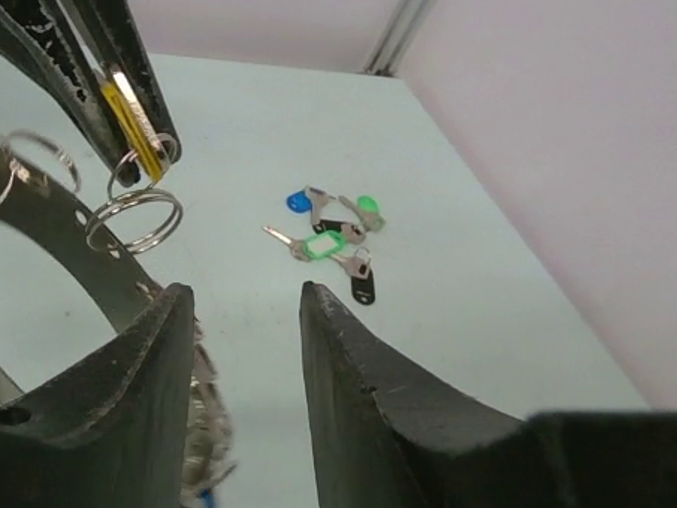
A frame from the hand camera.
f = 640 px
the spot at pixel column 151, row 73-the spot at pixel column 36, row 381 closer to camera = spot at pixel column 151, row 73
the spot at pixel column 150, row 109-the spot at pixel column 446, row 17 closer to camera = spot at pixel column 150, row 109
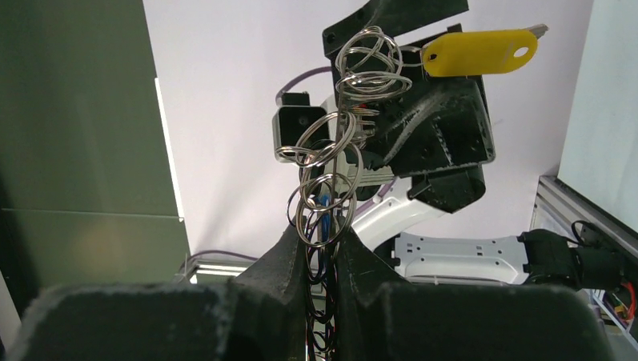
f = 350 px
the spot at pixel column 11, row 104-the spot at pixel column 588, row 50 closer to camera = spot at pixel column 588, row 50
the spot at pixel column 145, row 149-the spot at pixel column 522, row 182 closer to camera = spot at pixel column 522, row 182
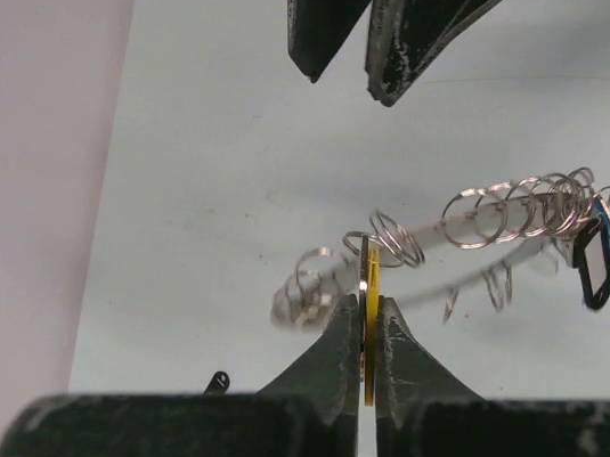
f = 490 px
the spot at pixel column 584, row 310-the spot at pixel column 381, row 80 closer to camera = spot at pixel column 381, row 80
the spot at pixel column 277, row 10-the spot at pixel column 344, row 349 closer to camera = spot at pixel column 344, row 349
